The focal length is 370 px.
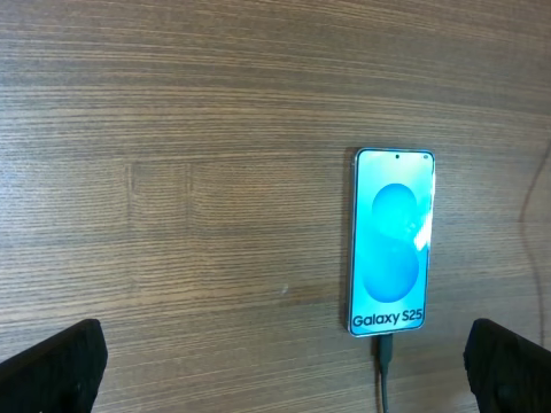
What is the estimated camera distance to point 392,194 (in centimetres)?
28.5

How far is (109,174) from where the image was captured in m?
0.237

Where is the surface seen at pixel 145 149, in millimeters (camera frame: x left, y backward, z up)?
(83, -241, 36)

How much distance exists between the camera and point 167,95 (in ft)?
0.795

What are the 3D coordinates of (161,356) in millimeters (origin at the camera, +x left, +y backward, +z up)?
(78, -256, -102)

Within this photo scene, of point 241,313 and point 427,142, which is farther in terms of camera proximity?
point 427,142

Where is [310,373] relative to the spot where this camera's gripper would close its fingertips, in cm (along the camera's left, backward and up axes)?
(-2.5, -19.5, -9.7)

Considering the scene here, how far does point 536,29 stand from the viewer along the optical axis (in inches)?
12.71

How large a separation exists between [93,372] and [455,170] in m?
0.304

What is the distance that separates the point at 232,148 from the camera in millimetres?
257

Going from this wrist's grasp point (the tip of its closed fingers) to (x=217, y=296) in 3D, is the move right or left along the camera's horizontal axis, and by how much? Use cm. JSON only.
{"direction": "left", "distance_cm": 4.3}

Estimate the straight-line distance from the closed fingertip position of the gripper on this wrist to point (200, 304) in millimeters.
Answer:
177

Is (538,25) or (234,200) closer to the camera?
(234,200)

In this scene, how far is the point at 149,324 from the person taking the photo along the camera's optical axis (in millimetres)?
252

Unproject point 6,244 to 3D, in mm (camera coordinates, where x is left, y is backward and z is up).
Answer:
(159, -224, -23)

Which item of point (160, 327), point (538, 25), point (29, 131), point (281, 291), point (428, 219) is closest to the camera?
point (29, 131)

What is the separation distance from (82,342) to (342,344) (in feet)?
0.804

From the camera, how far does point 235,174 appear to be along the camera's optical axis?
0.259 m

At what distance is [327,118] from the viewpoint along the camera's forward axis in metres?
0.274

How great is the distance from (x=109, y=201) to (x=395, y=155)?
20.5cm

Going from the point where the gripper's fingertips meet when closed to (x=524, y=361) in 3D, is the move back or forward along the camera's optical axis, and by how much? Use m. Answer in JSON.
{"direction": "back", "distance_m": 0.024}

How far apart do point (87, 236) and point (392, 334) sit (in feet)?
0.788

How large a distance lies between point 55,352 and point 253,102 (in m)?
0.210

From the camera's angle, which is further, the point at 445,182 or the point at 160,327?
the point at 445,182

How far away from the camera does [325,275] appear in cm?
28.5

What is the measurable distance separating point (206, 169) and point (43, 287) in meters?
0.124

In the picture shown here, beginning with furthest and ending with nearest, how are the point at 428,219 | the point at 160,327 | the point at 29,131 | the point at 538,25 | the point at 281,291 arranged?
the point at 538,25, the point at 428,219, the point at 281,291, the point at 160,327, the point at 29,131
